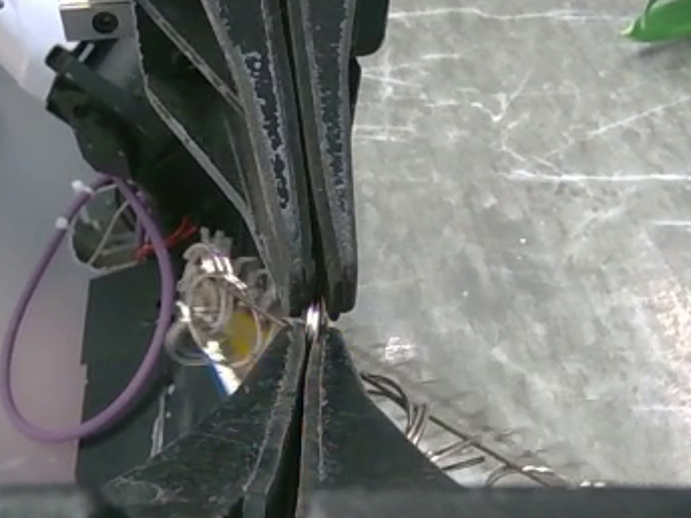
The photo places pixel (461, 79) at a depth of 52.4 centimetres.
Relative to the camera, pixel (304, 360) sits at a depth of 12.4 centimetres.
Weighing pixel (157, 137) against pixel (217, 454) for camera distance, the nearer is pixel (217, 454).
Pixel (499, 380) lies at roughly 40.6 centimetres from the camera.
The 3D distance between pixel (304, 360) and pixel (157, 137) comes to 33.8 centimetres.
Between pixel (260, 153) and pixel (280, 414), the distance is 5.3 centimetres.
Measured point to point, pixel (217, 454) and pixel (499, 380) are 33.5 centimetres apart.
